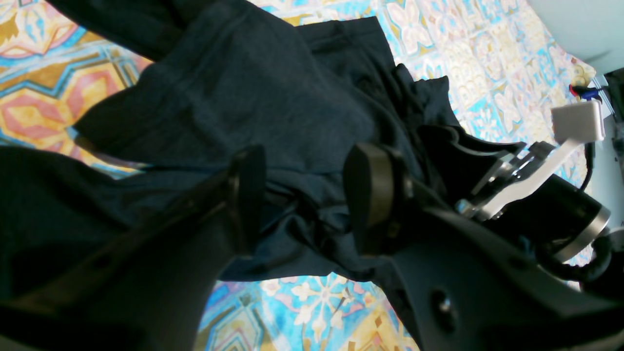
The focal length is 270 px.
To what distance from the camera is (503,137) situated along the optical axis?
0.41m

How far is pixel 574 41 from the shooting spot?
0.65 metres

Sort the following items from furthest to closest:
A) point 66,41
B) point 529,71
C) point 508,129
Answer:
point 529,71
point 508,129
point 66,41

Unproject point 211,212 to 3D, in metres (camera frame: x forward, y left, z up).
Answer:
(0.077, 0.031, -0.010)

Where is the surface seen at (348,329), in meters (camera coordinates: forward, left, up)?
(0.219, -0.026, -0.126)

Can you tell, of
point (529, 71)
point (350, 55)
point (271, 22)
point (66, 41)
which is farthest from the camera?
point (529, 71)

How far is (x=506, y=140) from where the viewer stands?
418 millimetres

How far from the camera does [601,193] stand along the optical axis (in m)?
0.69

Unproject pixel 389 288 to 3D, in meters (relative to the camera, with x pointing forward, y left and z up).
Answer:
(0.242, -0.066, -0.101)

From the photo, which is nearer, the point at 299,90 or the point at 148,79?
the point at 148,79

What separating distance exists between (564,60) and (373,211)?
89.6cm

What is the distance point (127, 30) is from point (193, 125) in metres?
0.07

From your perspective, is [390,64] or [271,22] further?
[390,64]

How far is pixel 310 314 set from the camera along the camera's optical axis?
20.4 centimetres

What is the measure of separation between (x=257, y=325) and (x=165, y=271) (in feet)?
0.46

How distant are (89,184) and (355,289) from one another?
0.20 metres

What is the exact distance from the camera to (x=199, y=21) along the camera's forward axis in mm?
187

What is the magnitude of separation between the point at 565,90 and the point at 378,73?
64.0 cm

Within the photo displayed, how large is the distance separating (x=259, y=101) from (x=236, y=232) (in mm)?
141

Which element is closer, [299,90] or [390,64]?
[299,90]

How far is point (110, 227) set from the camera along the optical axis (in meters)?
0.15

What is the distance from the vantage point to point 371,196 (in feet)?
0.28

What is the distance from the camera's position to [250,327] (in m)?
0.18
